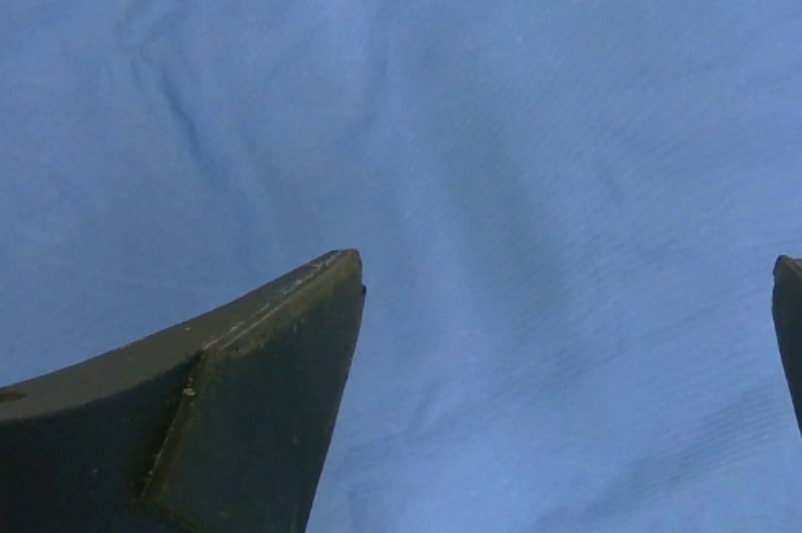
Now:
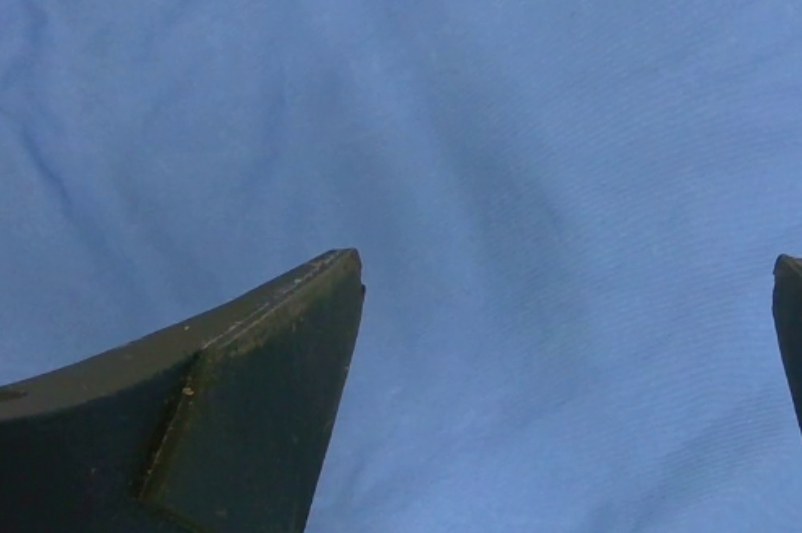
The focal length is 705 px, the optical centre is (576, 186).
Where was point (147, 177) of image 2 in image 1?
[265, 126]
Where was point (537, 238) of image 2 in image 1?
[599, 207]
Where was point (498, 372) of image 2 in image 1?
[557, 325]
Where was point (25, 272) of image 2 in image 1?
[155, 199]
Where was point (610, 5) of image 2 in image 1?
[675, 7]
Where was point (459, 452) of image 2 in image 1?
[518, 394]
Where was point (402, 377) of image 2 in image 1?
[472, 322]
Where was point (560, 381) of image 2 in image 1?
[612, 337]
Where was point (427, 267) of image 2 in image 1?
[500, 224]
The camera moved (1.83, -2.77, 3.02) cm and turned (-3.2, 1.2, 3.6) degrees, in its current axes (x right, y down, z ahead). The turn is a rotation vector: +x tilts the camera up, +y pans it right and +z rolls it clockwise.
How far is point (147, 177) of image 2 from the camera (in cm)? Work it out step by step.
Match in image 1: (265, 126)
Lens distortion: small
Without the rotation = (265, 126) rotated by (3.2, -1.2, -3.6) degrees = (241, 106)
Disparity in x = 241 - 147 = 94 px
Pixels from centre = 241 - 576 = -335 px
Depth = (focal length × move right - pixels from centre × move ahead) / disparity = (705 × 1.83 - (-335) × 3.02) / 94 = (1290.15 - (-1011.7)) / 94 = 2301.85 / 94 = 24.5 cm
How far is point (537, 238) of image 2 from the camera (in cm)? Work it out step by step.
Match in image 1: (599, 207)
Lens distortion: small
Without the rotation = (599, 207) rotated by (3.2, -1.2, -3.6) degrees = (584, 167)
Disparity in y = 167 - 238 = -71 px
Pixels from centre = 167 - 186 = -19 px
Depth = (focal length × move down - pixels from centre × move ahead) / disparity = (705 × (-2.77) - (-19) × 3.02) / (-71) = (-1952.85 - (-57.38)) / (-71) = -1895.47 / (-71) = 26.7 cm
